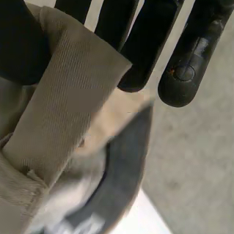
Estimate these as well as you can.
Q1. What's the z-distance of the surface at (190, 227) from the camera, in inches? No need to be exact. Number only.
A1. 28

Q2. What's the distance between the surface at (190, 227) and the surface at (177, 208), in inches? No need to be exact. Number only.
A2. 2

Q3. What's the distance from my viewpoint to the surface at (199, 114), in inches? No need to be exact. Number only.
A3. 28

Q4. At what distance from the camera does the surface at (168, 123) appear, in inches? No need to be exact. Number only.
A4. 29

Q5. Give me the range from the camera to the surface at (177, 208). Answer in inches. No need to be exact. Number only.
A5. 28

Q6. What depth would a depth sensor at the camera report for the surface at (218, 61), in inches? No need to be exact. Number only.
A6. 27

